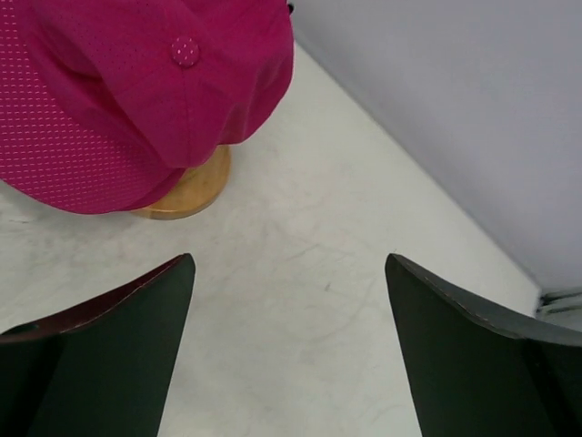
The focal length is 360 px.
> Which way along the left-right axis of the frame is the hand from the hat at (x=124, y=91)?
right
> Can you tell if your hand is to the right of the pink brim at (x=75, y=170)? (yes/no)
yes
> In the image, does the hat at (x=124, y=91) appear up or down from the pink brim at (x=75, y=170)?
up
